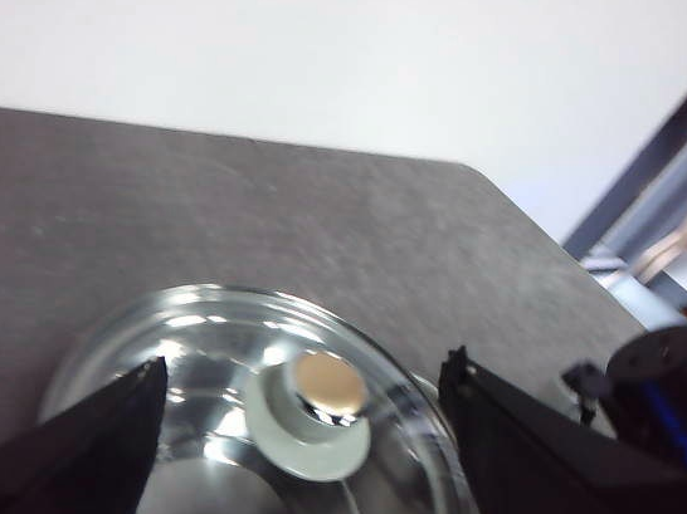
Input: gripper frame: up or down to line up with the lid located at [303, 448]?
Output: down
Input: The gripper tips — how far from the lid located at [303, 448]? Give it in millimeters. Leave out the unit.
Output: 158
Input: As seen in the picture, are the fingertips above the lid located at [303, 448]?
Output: yes
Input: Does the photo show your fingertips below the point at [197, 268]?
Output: yes
